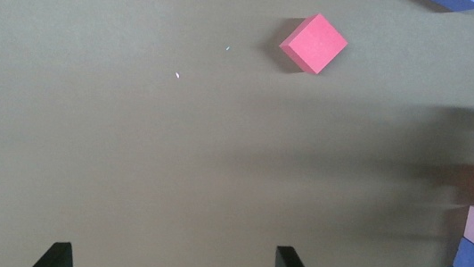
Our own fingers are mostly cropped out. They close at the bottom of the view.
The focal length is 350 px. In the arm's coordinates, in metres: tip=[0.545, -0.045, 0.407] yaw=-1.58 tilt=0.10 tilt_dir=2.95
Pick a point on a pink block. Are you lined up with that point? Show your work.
Pink block: at (314, 43)
Going straight down, the gripper lands at: (194, 123)
Gap right in the picture ≈ 0.173 m
Gap up in the picture ≈ 0.123 m
Picture right, in the arm's axes = (cos(yaw), sin(yaw)) = (cos(-1.58), sin(-1.58)) = (-0.009, -1.000)
Picture up, in the arm's axes = (-sin(yaw), cos(yaw)) = (1.000, -0.009)
Move = gap right × picture right + gap up × picture up = 0.173 × (-0.009, -1.000) + 0.123 × (1.000, -0.009) = (0.121, -0.174) m
Goal = tip + move = (0.545, -0.045) + (0.121, -0.174) = (0.666, -0.219) m
Length of the move = √(0.121² + (-0.174)²) = 0.212 m
Lined up (within 0.02 m)? 0.212 ≥ 0.02, so no
